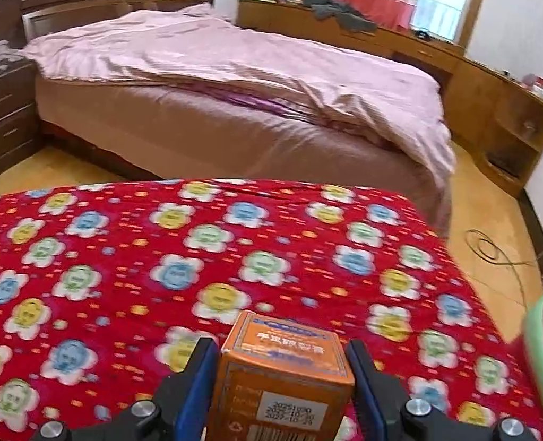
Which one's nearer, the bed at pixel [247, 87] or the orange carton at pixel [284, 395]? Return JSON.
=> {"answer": "orange carton"}
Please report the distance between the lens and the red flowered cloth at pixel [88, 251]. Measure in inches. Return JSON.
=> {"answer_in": 10.3}
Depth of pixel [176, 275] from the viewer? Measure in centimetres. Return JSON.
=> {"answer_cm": 25.4}
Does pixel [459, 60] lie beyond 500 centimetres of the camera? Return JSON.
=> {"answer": false}
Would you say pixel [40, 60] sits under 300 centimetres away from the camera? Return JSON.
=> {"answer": true}
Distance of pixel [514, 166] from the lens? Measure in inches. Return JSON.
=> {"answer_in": 83.4}
